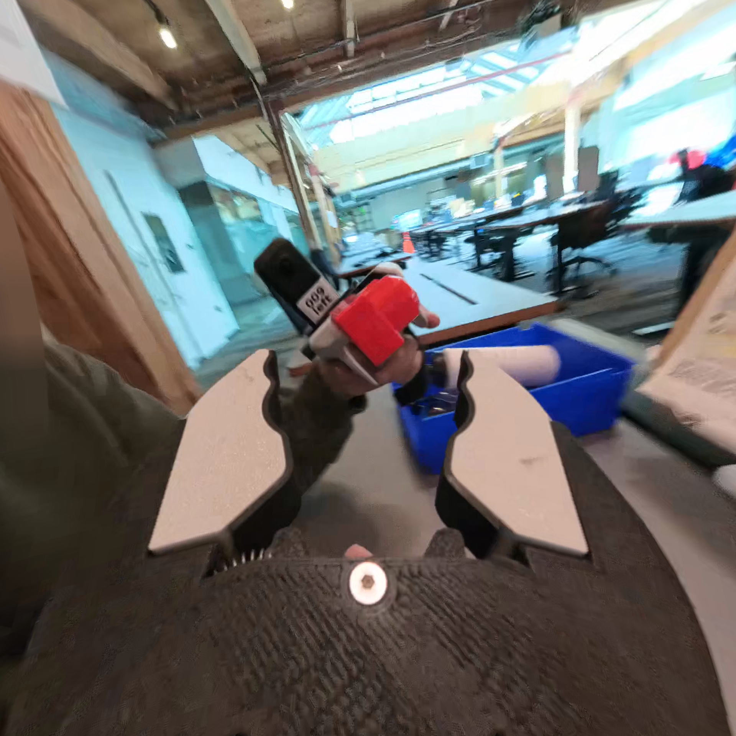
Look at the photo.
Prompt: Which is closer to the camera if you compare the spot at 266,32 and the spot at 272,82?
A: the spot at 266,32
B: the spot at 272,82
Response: A: the spot at 266,32

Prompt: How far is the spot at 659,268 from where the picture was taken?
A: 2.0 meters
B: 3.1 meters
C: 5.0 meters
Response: B: 3.1 meters

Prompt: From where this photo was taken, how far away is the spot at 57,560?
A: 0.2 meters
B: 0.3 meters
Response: B: 0.3 meters

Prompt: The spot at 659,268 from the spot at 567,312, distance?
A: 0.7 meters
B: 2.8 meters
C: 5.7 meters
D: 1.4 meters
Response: D: 1.4 meters

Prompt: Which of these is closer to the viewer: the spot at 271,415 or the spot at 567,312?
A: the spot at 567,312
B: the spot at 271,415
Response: B: the spot at 271,415

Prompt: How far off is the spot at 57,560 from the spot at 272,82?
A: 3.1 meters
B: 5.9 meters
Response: B: 5.9 meters

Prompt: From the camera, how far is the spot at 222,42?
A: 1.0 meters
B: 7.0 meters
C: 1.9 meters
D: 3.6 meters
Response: D: 3.6 meters

